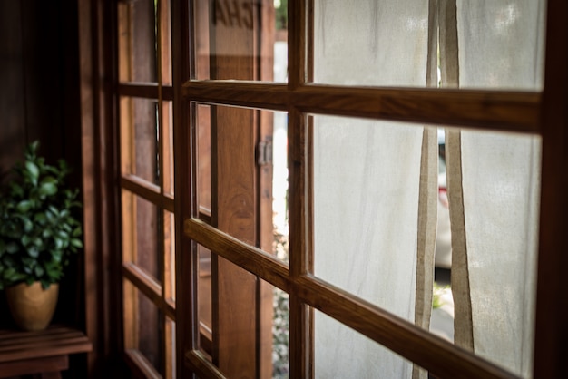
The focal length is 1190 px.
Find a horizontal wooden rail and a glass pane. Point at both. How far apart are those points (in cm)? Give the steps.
Horizontal wooden rail: at (384, 102), depth ~ 165.5 cm
Glass pane: at (496, 243), depth ~ 166.7 cm
Offset across the image ~ 25.3 cm
Depth offset = 166.7 - 165.5 = 1.2 cm
Distance = sqrt(offset across the image**2 + depth offset**2) = sqrt(25.3**2 + 1.2**2) = 25.3 cm
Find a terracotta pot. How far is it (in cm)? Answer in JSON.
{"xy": [32, 305], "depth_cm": 341.5}
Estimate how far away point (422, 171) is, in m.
1.81
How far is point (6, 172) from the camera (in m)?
3.68
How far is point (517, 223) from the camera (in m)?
1.63
